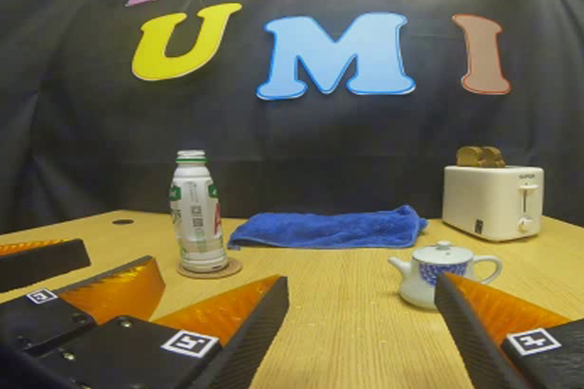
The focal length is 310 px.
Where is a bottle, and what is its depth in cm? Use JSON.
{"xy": [192, 190], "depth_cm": 34.9}
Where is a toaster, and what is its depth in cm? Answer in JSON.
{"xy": [491, 194], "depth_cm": 47.5}
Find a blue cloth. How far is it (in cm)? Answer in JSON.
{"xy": [386, 228], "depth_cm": 53.9}
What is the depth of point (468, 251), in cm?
28.1
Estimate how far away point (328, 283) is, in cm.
35.7
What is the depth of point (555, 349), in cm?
6.0
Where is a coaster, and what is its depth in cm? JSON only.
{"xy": [234, 266], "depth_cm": 40.2}
